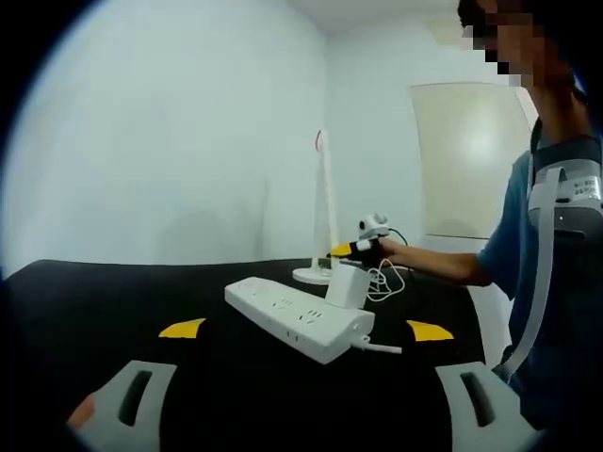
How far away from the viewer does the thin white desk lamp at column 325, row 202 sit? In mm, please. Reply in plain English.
In camera coordinates, the thin white desk lamp at column 325, row 202 has a depth of 543 millimetres.
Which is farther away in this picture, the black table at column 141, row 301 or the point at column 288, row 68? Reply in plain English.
Comparing the black table at column 141, row 301 with the point at column 288, row 68, the object at greater depth is the point at column 288, row 68.
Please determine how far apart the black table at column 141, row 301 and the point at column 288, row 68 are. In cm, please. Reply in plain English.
Going straight from the black table at column 141, row 301 to the point at column 288, row 68 covers 113.1 centimetres.
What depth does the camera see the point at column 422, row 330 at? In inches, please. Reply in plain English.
The point at column 422, row 330 sits 3.1 inches from the camera.
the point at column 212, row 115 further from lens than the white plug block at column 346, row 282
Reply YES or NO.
YES.
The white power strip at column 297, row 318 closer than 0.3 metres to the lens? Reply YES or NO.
YES.
